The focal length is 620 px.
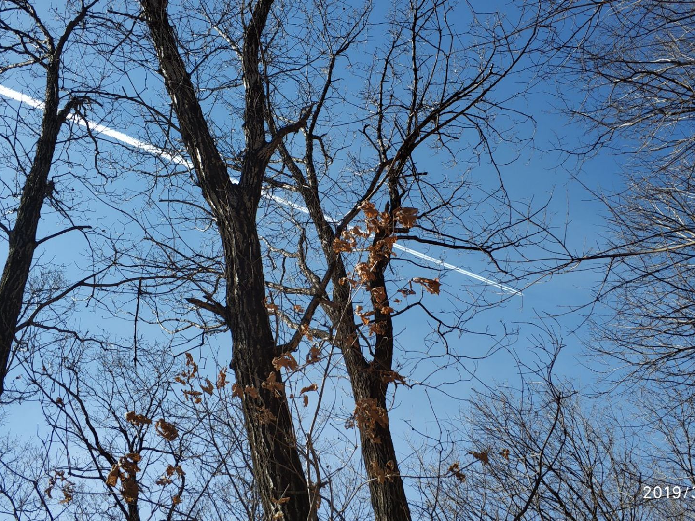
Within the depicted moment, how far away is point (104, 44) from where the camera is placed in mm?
5009

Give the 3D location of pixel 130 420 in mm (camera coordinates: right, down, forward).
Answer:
(-1293, 953, 3697)

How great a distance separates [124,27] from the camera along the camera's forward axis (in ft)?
15.7

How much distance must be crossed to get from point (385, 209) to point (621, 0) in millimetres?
2331

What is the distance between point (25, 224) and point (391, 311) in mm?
3638

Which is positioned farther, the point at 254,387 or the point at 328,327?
the point at 328,327

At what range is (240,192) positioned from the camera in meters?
4.27

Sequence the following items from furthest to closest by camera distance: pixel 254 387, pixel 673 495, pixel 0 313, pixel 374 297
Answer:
pixel 673 495 → pixel 0 313 → pixel 374 297 → pixel 254 387

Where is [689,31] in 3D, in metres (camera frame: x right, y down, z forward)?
(2.56, -1.72, 4.69)

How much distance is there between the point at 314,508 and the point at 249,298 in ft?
5.19

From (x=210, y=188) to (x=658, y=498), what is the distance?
5052 mm

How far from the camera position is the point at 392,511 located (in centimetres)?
463

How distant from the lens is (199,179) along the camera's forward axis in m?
4.39

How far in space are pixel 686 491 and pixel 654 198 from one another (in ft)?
9.80

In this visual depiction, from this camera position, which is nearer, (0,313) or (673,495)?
(0,313)

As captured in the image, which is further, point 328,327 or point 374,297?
point 328,327

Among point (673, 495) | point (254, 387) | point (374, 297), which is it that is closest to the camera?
point (254, 387)

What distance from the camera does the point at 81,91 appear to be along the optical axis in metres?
6.19

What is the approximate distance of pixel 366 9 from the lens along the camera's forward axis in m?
5.42

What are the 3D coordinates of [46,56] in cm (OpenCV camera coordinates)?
(-306, -207, 631)

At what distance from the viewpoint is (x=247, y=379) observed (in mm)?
3662

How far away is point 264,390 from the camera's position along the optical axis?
3.60 m

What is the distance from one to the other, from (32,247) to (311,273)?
2748 millimetres
